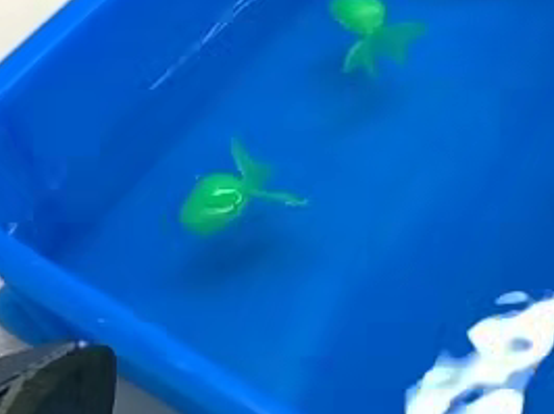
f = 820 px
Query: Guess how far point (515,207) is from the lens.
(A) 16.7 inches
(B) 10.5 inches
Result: (B)
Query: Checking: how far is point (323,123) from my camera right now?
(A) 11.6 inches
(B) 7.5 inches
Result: (A)
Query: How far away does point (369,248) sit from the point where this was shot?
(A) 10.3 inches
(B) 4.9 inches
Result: (A)
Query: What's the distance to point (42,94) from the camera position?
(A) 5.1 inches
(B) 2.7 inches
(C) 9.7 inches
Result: (C)
